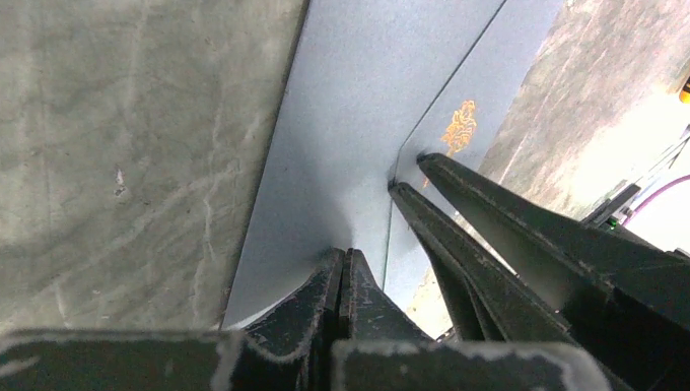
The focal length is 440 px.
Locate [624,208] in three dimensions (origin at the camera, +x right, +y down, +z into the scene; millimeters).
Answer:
(328, 15, 495)

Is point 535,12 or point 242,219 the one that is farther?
point 535,12

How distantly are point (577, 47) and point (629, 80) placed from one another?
11.0cm

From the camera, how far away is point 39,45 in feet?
0.218

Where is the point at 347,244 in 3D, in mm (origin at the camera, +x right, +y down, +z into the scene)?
(1, 17, 152)

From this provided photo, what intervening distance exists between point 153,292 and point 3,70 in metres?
0.060

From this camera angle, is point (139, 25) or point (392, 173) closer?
point (139, 25)

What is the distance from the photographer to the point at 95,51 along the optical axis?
0.072m

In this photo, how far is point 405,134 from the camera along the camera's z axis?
5.47 inches

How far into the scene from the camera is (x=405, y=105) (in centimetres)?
13.0

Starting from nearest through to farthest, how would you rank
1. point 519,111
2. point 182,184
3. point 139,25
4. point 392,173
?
1. point 139,25
2. point 182,184
3. point 392,173
4. point 519,111

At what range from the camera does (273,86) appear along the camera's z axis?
9.7 cm

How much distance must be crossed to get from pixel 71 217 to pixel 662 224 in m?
0.815

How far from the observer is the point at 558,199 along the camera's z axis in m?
0.311

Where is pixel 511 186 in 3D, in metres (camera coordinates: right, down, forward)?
(0.090, -0.005, 0.231)

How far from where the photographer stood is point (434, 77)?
13.2 centimetres

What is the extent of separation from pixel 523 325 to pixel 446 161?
0.058 meters

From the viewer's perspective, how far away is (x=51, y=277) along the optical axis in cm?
8.8

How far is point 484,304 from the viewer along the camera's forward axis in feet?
0.375

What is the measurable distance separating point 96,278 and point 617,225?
504mm

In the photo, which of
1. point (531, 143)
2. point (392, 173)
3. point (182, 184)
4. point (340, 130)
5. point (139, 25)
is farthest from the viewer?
point (531, 143)

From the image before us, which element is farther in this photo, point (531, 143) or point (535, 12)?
point (531, 143)

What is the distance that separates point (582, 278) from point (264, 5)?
10.1cm
